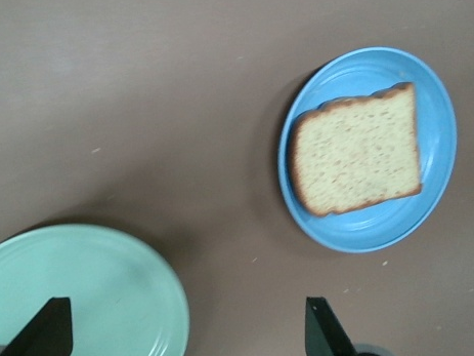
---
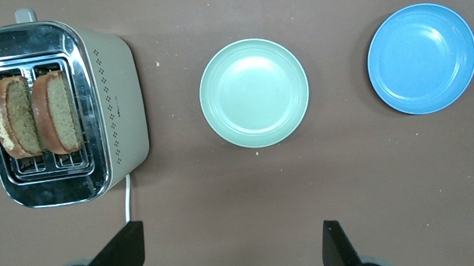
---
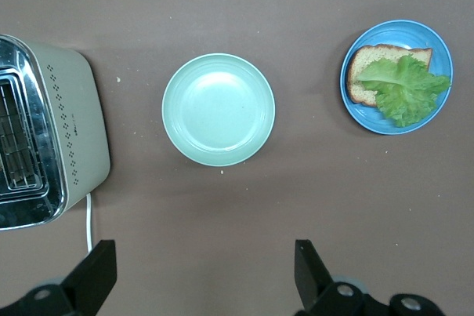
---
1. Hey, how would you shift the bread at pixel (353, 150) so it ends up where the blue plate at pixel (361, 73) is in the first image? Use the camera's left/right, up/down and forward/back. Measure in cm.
Right 1.1 centimetres, then up 7.6 centimetres, then forward 1.1 centimetres.
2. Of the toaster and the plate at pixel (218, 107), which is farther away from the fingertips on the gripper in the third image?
The plate.
